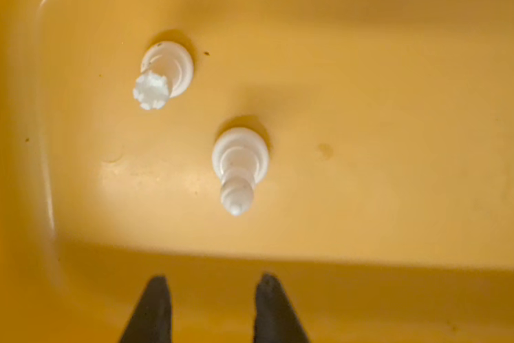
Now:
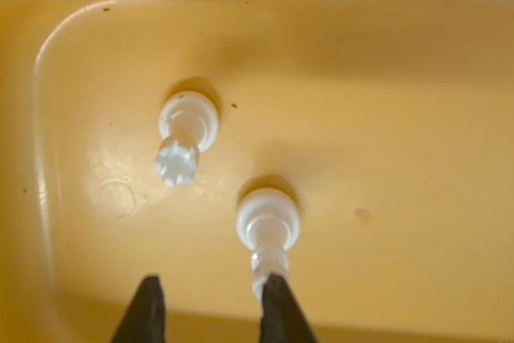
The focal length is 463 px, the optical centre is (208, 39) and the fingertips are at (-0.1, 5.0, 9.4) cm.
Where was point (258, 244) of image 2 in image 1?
[230, 173]
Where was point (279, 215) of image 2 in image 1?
[249, 148]
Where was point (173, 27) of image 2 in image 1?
out of view
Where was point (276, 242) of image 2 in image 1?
[246, 171]
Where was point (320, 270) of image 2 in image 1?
[289, 204]
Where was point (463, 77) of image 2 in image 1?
[406, 19]
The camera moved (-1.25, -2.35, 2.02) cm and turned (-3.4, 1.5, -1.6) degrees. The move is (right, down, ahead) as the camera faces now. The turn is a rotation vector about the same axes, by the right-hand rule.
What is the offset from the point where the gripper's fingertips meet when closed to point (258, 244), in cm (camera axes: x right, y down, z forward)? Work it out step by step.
In image 1: (230, 173)
Lens distortion: small
With the camera's turn undone = (230, 173) rotated by (3.4, -1.5, 1.6) degrees = (214, 144)
Shift in y = 144 - 244 = -100 px
Pixels from centre = 144 - 39 = 105 px
Depth = (focal length · move down - pixels from centre · move ahead) / shift = (463 · (-2.35) - 105 · 2.02) / (-100) = (-1088.05 - 212.1) / (-100) = -1300.15 / (-100) = 13.0 cm
Right of the camera ≈ 1.4 cm
Down from the camera ≈ 5.4 cm
From the fingertips = (right, down, depth) - fingertips = (1.4, 5.4, 13.0) - (-0.1, 5.0, 9.4) = (1.5, 0.4, 3.6) cm
Would closing now pinch that exact spot? no
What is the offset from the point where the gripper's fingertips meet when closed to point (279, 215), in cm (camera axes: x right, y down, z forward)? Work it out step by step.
In image 1: (249, 148)
Lens distortion: small
With the camera's turn undone = (249, 148) rotated by (3.4, -1.5, 1.6) degrees = (234, 120)
Shift in y = 120 - 215 = -95 px
Pixels from centre = 120 - 39 = 81 px
Depth = (focal length · move down - pixels from centre · move ahead) / shift = (463 · (-2.35) - 81 · 2.02) / (-95) = (-1088.05 - 163.62) / (-95) = -1251.67 / (-95) = 13.2 cm
Right of the camera ≈ 2.0 cm
Down from the camera ≈ 4.7 cm
From the fingertips = (right, down, depth) - fingertips = (2.0, 4.7, 13.2) - (-0.1, 5.0, 9.4) = (2.1, -0.3, 3.8) cm
Would closing now pinch that exact spot? no
